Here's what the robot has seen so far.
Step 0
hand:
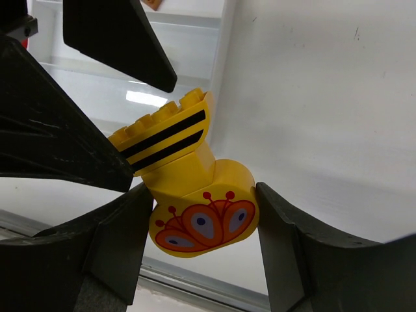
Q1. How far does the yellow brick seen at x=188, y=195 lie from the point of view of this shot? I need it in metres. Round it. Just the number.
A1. 0.13

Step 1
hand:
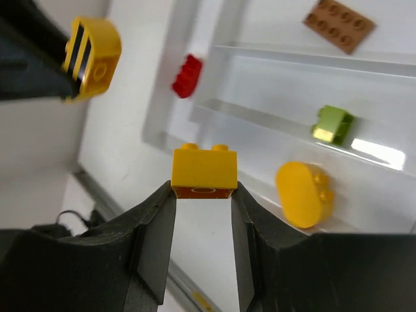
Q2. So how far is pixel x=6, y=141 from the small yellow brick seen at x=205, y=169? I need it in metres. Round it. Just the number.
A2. 0.69

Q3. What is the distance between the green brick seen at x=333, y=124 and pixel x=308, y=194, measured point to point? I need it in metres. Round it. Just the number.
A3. 0.07

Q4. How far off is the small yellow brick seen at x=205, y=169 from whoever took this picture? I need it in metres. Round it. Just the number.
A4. 0.12

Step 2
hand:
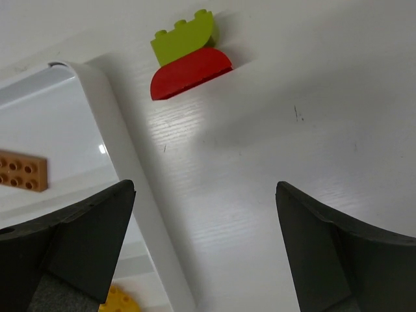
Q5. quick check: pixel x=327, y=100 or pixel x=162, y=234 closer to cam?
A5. pixel x=327, y=100

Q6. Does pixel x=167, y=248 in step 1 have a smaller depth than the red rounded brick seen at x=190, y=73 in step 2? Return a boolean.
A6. true

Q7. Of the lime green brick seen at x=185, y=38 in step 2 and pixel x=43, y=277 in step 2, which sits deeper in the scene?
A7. lime green brick seen at x=185, y=38 in step 2

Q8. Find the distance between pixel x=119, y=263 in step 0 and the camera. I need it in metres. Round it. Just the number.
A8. 0.10

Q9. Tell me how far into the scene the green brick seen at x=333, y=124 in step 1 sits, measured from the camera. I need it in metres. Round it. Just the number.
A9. 0.22

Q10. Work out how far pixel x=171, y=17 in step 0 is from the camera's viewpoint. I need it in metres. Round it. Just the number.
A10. 0.33

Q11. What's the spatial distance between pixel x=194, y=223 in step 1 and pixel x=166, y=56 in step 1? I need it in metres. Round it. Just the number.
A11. 0.26

